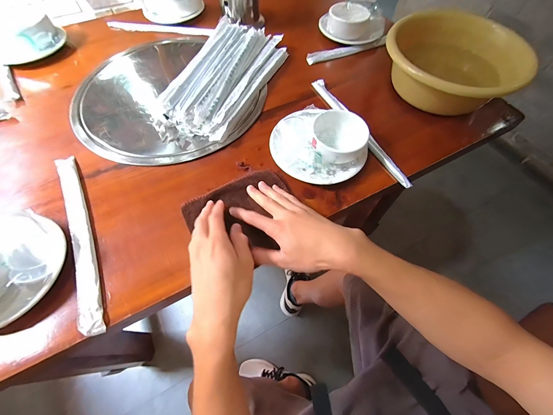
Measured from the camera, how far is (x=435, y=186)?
3.910 ft

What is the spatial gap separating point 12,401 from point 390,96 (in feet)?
4.698

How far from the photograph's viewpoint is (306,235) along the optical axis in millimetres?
306

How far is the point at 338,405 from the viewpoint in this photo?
0.449 metres

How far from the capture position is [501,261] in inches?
44.98

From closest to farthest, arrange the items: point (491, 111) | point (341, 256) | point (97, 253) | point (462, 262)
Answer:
point (341, 256), point (97, 253), point (491, 111), point (462, 262)

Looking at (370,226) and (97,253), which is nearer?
(97,253)

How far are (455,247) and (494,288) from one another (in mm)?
242

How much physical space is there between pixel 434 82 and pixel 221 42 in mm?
418

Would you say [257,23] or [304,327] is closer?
[257,23]

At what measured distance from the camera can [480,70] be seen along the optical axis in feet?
1.716

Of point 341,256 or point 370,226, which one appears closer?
point 341,256

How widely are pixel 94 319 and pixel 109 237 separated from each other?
0.112 meters

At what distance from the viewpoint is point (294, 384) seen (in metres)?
0.748

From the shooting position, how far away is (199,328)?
0.257 meters

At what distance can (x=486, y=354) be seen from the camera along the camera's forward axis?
0.882ft

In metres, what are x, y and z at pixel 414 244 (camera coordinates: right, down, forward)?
(0.695, 0.187, 1.263)

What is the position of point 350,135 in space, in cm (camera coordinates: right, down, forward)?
(11.8, -11.4, 39.9)

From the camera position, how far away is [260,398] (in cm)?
50.4

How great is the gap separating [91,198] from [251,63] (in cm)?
39.5

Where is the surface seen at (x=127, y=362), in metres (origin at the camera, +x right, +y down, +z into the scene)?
(-0.464, 0.483, 0.785)

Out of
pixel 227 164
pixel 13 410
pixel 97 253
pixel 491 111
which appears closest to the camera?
pixel 97 253

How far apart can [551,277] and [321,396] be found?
1263 millimetres
